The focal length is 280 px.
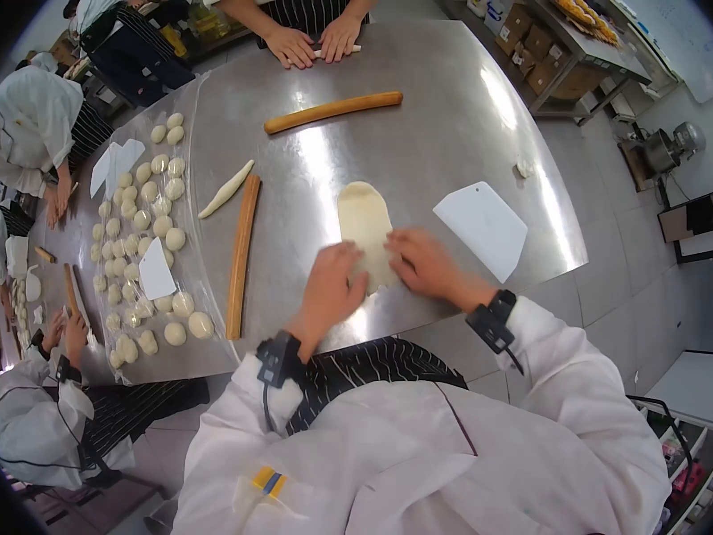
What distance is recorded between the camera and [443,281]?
371mm

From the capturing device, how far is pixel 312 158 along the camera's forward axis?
505 millimetres

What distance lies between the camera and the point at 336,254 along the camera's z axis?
40.2cm

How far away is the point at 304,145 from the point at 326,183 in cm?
10.4

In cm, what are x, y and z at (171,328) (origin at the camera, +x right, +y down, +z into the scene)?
(-37.3, 12.2, 44.9)

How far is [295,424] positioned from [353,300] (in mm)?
272

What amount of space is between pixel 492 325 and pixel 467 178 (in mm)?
307

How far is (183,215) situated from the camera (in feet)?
1.61

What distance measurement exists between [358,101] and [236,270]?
401mm

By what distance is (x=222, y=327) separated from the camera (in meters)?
0.46

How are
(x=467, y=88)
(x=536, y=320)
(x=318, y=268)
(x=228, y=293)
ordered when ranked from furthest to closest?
(x=467, y=88), (x=228, y=293), (x=318, y=268), (x=536, y=320)

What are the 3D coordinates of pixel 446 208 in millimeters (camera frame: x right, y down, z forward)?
(164, -108, 475)

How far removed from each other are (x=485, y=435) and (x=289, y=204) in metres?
0.47

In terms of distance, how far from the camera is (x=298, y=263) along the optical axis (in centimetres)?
47.3

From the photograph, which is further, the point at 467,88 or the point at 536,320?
the point at 467,88

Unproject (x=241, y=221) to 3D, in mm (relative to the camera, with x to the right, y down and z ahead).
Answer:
(-212, -84, 471)

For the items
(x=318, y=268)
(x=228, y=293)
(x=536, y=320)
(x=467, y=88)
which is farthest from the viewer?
(x=467, y=88)

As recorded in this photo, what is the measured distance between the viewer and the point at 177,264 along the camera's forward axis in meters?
0.48

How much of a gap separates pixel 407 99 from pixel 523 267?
426mm

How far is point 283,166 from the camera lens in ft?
1.65

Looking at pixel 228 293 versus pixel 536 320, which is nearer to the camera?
pixel 536 320

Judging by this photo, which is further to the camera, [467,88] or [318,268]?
[467,88]

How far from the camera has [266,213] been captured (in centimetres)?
49.5
